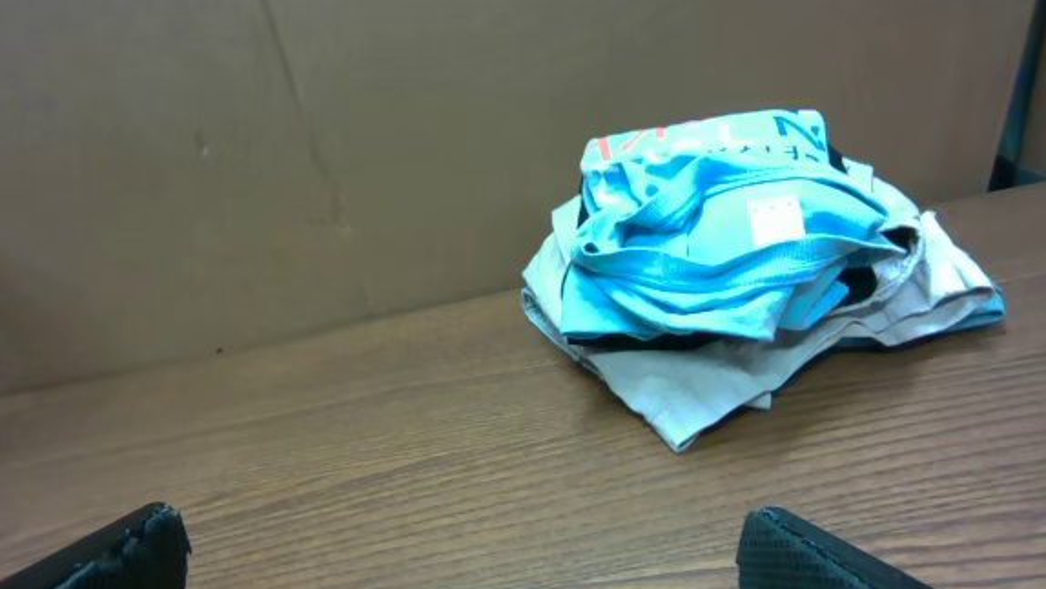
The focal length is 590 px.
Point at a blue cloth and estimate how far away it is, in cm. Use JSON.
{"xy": [715, 225], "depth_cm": 34.1}
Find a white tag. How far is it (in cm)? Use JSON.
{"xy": [777, 212], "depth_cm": 32.7}
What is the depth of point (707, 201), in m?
0.352
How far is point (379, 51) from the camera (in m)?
0.518
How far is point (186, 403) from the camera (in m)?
0.575
